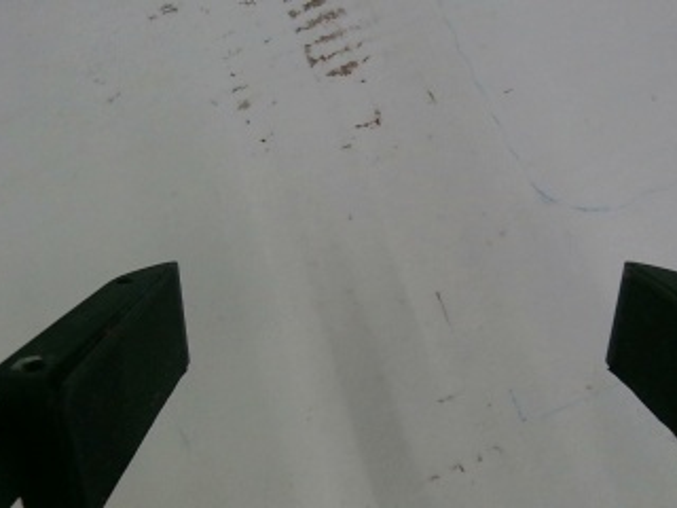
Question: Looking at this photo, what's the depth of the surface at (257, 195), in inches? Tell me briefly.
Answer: The camera is separated from the surface at (257, 195) by 8.7in.

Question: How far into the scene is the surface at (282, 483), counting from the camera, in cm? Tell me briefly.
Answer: From the lens, the surface at (282, 483) is about 19.0cm away.

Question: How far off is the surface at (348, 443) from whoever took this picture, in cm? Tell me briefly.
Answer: The camera sees the surface at (348, 443) at a depth of 19.3cm.

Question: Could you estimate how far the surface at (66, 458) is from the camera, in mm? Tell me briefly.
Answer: From the viewpoint of this photo, the surface at (66, 458) is 61mm away.

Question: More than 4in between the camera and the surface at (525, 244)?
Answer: Yep.

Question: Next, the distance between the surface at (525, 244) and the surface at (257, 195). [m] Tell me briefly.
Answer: Straight-line distance, the surface at (525, 244) to the surface at (257, 195): 0.129m.

